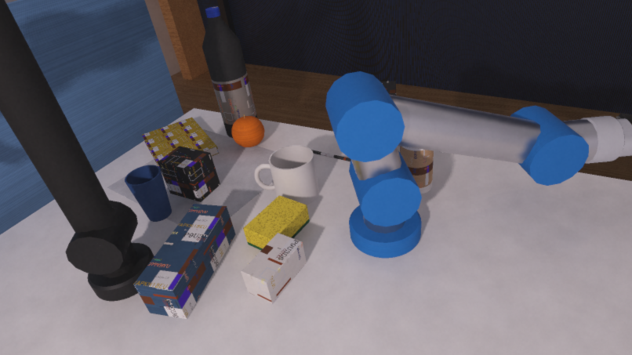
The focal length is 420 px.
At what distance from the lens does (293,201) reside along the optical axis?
772 mm

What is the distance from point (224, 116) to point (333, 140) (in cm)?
28.3

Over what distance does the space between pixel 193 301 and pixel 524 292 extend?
1.620 feet

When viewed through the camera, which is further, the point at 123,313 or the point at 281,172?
the point at 281,172

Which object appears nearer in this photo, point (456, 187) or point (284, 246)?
point (284, 246)

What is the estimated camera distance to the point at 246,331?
1.995ft

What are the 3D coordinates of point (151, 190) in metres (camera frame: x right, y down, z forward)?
(-0.310, 0.023, 0.791)

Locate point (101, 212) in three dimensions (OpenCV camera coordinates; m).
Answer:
(-0.317, 0.052, 0.621)

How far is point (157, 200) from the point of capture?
81.0 centimetres

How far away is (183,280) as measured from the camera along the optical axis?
24.49 inches

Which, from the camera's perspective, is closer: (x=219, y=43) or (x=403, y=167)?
(x=403, y=167)

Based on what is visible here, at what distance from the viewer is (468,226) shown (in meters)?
0.72

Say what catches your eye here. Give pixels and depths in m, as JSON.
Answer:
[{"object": "mug", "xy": [292, 179], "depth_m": 0.782}, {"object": "book", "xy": [177, 137], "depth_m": 1.077}, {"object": "bottle", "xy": [227, 70], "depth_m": 0.973}, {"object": "box", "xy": [274, 267], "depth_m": 0.635}]

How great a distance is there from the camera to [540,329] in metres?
0.55

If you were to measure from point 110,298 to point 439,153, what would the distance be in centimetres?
68.8

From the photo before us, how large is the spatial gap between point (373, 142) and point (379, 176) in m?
0.07

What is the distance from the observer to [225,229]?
73.9 cm

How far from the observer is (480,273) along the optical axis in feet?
2.10
